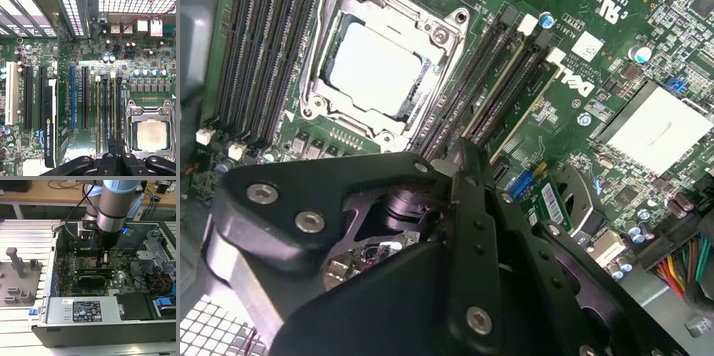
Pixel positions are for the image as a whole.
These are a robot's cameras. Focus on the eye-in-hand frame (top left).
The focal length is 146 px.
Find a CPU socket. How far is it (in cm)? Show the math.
Position in the image: (150, 134)
Opposite edges: (125, 131), (175, 130)
Size in the image = √((175 − 125)² + (131 − 130)²) = 50 px
Real size ≈ 7.5 cm
Distance from the camera = focal length × real size / size in the image = 146 × 7.5 / 50 = 21.9 cm
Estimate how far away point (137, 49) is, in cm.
22.1
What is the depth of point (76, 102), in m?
0.21
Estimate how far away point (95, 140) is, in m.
0.21
